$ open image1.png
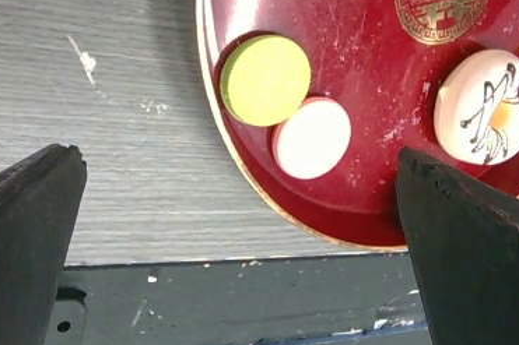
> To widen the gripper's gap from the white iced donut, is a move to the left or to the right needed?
left
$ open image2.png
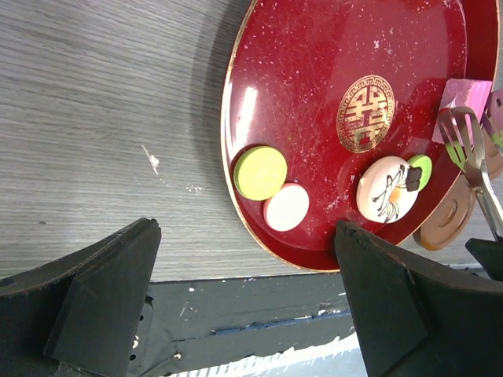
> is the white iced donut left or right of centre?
right
